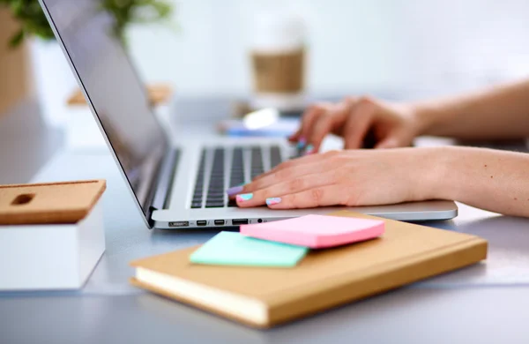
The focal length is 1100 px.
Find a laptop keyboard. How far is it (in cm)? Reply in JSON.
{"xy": [233, 170], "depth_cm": 101.7}
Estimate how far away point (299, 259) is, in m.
0.714
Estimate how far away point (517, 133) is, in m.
1.168
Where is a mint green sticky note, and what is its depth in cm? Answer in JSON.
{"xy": [247, 251], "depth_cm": 72.9}
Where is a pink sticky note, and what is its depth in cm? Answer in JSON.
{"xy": [316, 231], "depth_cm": 73.6}
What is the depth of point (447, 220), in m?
0.871
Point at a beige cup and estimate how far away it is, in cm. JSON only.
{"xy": [279, 71], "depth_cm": 152.7}
